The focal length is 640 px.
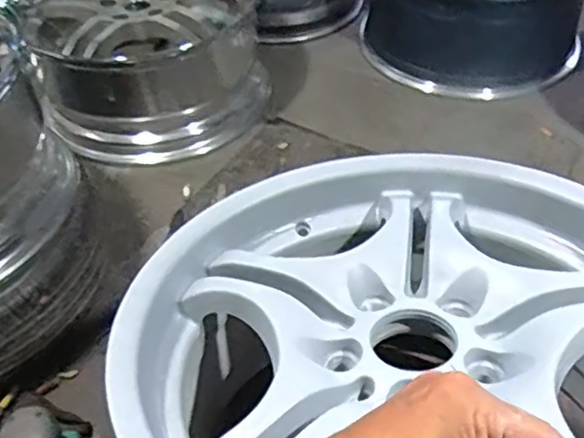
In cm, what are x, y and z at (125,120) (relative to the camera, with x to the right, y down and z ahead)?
(-32.7, -18.9, 130.2)

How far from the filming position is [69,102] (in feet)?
4.338

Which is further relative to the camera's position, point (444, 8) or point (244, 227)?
point (444, 8)

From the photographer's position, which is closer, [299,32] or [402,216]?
[402,216]

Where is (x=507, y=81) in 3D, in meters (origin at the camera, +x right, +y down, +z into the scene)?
(0.475, -0.297, 1.444)

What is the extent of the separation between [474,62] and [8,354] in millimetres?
1114

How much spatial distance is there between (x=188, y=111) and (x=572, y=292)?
928 millimetres

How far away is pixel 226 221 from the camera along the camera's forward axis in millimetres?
611

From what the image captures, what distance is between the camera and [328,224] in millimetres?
663

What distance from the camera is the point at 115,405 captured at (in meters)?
0.429

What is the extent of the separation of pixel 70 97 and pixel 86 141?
10.1 centimetres

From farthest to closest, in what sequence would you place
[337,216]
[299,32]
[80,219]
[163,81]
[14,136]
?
[299,32], [163,81], [80,219], [14,136], [337,216]

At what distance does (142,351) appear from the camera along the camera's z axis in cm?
48.3

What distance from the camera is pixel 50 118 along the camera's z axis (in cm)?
147.6

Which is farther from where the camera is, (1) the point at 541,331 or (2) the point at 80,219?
(2) the point at 80,219

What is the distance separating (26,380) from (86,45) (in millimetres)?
601

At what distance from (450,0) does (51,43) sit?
850 mm

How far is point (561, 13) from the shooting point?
1.341 meters

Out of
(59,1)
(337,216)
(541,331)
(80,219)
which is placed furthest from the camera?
(59,1)

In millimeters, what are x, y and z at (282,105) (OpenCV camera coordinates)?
(-18, -239, 1414)

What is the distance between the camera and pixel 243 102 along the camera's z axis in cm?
134.5

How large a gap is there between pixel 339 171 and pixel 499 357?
0.826 ft

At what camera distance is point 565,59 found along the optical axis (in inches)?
55.31
